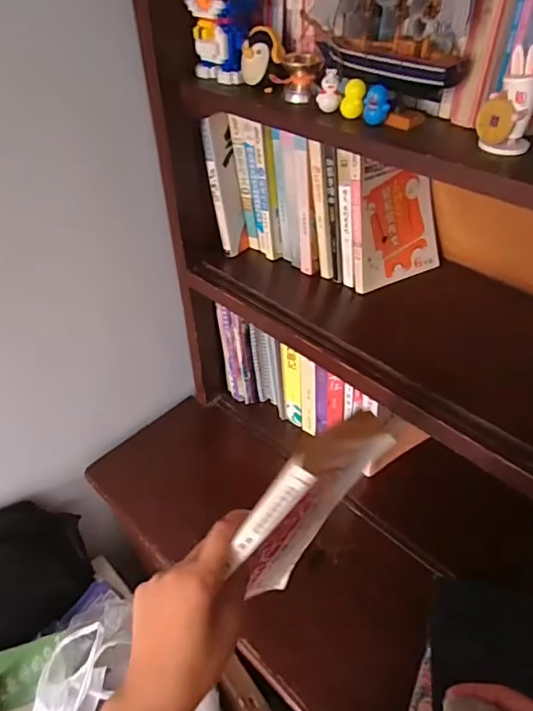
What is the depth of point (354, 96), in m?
0.48
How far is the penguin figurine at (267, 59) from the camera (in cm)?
54.6
